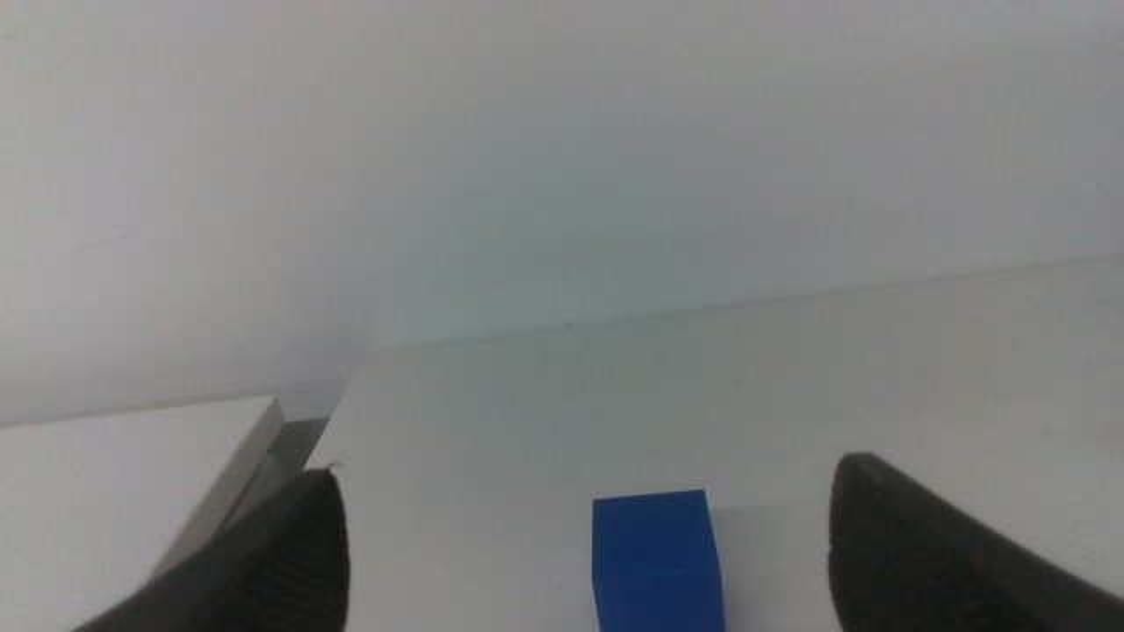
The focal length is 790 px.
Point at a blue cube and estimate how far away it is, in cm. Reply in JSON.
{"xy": [655, 560], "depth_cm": 31.7}
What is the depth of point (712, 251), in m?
0.617
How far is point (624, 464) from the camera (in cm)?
46.3
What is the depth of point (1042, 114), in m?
0.569
